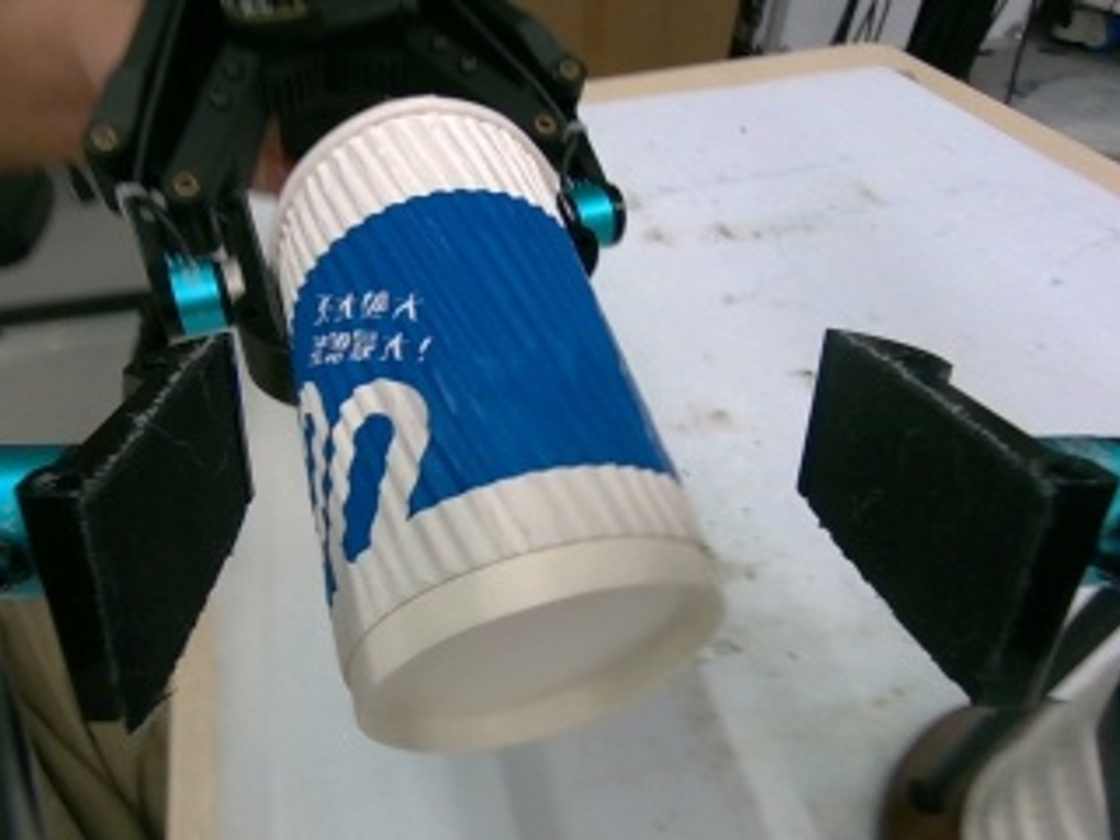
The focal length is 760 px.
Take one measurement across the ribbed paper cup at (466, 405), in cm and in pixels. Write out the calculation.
Physical span ≈ 11.3 cm
Edge pixels: (381, 106), (559, 728)
Span in the image = sqrt((559 - 381)^2 + (728 - 106)^2) = 647 px
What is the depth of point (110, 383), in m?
1.409
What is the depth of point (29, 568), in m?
0.077
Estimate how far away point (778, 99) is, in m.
0.538
